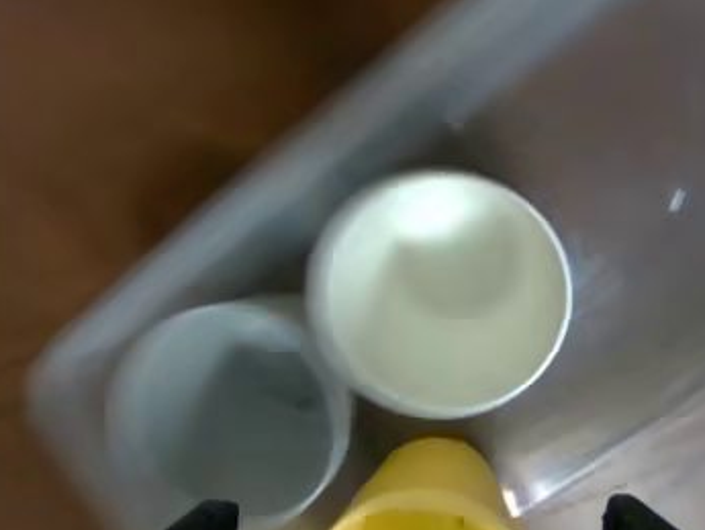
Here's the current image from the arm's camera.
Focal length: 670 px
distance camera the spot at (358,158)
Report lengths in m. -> ~0.289m
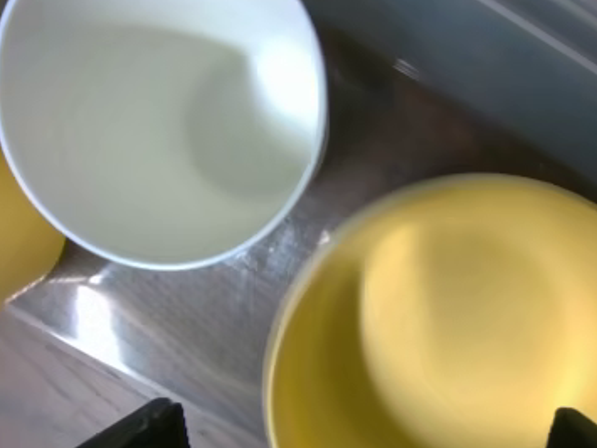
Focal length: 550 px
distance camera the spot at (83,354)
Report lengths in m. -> ~0.233m
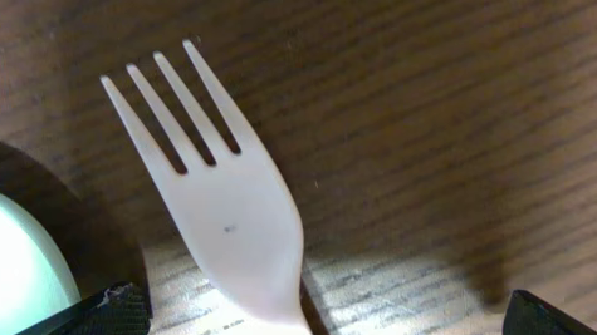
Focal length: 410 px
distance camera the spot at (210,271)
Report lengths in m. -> ~0.095m
